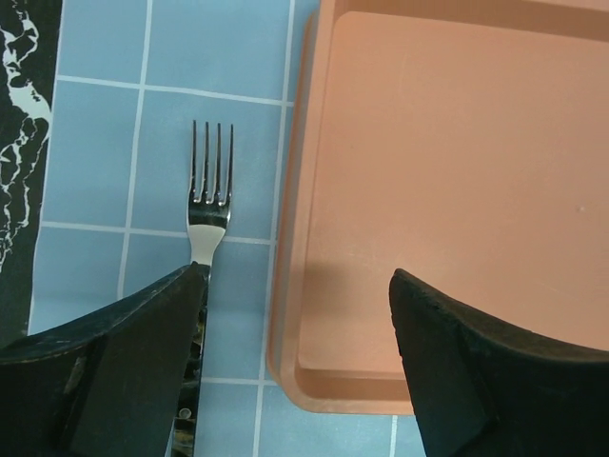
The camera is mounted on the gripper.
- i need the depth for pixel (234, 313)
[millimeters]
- Approximately 213mm
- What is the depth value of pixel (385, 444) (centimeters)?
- Approximately 22.0cm
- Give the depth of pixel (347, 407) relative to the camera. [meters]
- Approximately 0.182m
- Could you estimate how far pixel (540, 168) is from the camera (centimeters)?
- Approximately 21.9cm
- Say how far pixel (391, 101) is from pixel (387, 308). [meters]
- Approximately 0.117m
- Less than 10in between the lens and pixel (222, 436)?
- Yes
